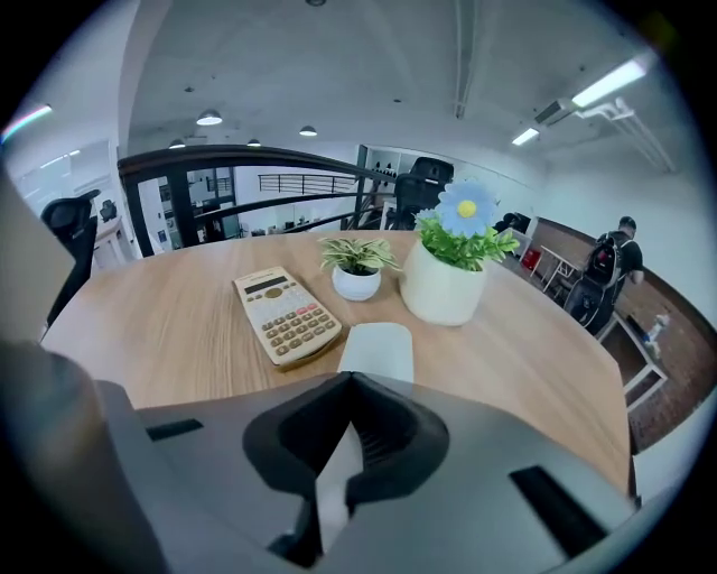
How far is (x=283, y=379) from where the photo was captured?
13.2cm

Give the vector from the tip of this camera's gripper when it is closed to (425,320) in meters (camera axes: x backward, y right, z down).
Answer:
(-0.116, 0.103, -0.010)

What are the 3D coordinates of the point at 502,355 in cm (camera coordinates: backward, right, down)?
(-18.7, 20.9, 9.5)

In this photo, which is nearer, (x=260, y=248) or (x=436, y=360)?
(x=436, y=360)

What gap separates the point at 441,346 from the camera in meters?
0.193

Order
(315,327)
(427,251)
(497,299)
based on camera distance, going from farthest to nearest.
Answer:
(497,299)
(427,251)
(315,327)

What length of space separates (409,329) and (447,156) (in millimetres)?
5699

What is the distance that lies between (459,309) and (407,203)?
130.6 centimetres

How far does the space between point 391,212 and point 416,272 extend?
62.24 inches

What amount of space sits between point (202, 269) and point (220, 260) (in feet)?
0.125

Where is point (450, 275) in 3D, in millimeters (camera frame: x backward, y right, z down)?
(-182, 111, -16)

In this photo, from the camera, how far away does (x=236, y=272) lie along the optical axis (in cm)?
24.3

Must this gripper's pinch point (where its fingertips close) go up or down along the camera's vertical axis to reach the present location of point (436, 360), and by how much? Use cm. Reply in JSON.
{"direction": "down", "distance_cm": 3.0}

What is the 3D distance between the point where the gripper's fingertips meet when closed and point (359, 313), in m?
0.112

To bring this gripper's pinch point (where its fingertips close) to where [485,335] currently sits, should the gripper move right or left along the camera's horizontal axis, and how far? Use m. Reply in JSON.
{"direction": "right", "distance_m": 0.205}

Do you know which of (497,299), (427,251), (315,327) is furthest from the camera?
(497,299)

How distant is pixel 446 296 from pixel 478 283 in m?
0.045

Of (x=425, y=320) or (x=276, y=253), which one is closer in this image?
(x=425, y=320)

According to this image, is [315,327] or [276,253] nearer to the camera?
[315,327]

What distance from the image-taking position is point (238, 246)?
318 mm

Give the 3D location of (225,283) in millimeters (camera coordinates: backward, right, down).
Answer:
(-219, -196, -9)

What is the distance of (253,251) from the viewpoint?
1.006ft

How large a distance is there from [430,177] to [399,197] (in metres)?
0.296

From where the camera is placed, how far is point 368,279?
0.665 feet

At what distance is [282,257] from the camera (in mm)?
303

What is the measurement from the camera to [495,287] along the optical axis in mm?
348

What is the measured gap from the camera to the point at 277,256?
0.303m
